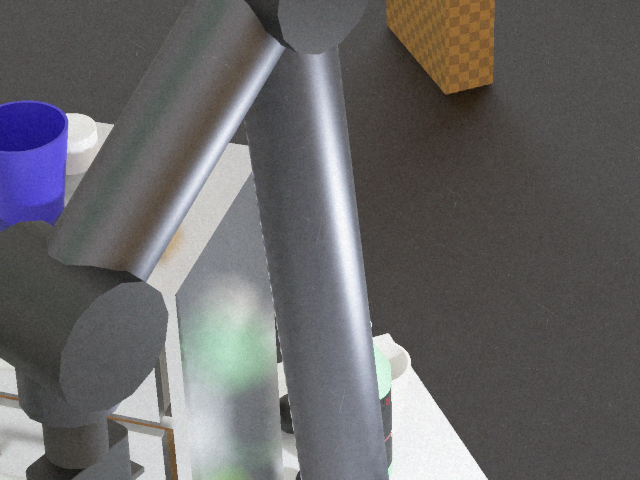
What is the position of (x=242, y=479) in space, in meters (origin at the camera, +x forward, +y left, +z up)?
(2.020, 0.075, -0.232)

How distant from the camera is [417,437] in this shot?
2.238 meters

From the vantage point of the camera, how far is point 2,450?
1.912 metres

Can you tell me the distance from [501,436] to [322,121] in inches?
71.85

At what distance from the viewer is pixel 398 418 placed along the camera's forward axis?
2.237 metres

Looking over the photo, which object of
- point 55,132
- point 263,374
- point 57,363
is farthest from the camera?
point 263,374

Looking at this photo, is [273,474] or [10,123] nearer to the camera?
[10,123]

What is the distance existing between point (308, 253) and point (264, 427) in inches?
20.45

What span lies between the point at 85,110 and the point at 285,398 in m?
1.934

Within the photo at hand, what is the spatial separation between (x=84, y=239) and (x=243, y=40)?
17.3 centimetres

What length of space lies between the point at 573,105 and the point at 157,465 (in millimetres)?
2309

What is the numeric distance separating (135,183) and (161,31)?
9.632 ft

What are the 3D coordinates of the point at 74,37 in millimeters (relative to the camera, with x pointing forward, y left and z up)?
(4300, 507, 418)

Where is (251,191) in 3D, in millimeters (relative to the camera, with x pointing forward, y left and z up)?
(1901, 63, 44)

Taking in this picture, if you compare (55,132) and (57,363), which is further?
(55,132)

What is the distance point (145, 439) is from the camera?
1.843 metres

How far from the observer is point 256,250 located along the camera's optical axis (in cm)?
194.5

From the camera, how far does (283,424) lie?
2226 millimetres

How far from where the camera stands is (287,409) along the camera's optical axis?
2223 millimetres

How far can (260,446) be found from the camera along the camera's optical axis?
81.13 inches

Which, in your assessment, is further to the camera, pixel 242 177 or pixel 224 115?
pixel 242 177

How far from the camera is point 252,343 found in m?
1.980

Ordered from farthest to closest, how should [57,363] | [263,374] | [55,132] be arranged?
1. [263,374]
2. [55,132]
3. [57,363]
